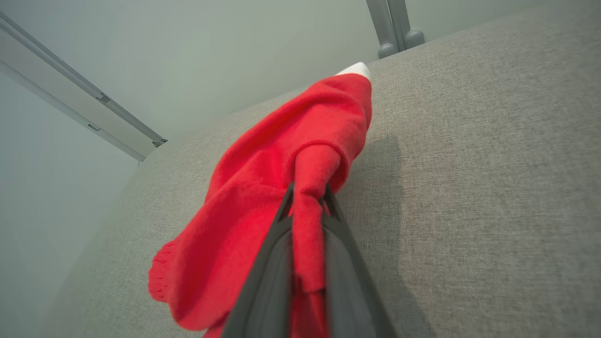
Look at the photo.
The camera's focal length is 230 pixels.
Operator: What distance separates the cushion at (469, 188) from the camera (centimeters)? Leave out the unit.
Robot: 14
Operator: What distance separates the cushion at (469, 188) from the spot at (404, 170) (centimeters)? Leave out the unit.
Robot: 4
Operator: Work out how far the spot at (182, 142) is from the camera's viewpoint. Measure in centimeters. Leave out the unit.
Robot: 39
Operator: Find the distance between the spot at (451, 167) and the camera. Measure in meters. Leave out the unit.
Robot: 0.15
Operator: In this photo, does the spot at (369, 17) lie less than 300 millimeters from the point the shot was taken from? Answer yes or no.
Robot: no
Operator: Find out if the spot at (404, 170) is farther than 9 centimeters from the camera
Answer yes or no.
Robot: yes
